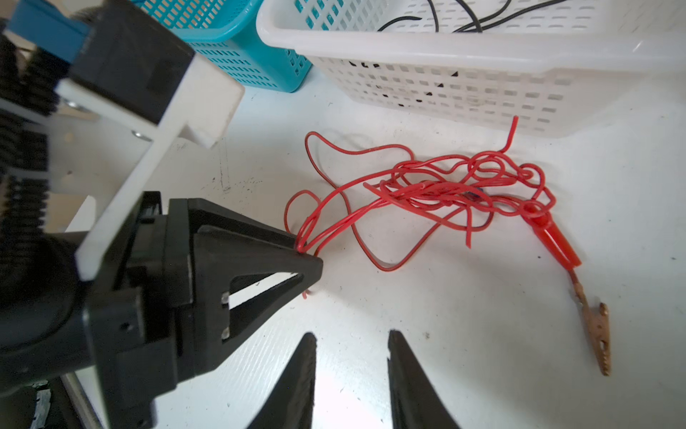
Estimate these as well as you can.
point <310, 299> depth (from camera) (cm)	21
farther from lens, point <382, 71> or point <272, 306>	point <382, 71>
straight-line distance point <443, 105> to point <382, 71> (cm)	6
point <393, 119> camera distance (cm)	24
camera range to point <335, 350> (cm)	19
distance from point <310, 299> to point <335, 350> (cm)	4
